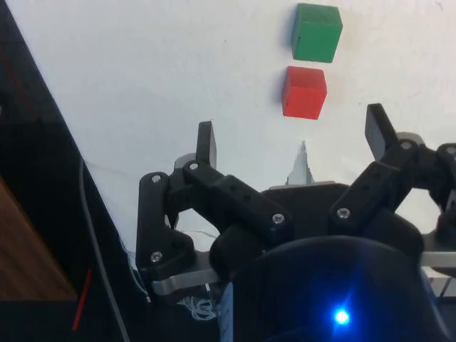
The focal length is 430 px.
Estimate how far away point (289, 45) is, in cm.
57.2
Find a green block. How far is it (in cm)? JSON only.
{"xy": [317, 32], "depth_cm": 50.3}
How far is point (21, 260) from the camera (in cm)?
103.1
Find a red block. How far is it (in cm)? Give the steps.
Location: (304, 92)
Endpoints: (301, 117), (307, 68)
Size in the image = sqrt((307 - 301)**2 + (117 - 68)**2) = 49 px
Actual size ~ 6.6 cm
Depth = focal length * actual size / size in the image = 430 * 6.6 / 49 = 57.9 cm
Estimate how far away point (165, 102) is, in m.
0.646
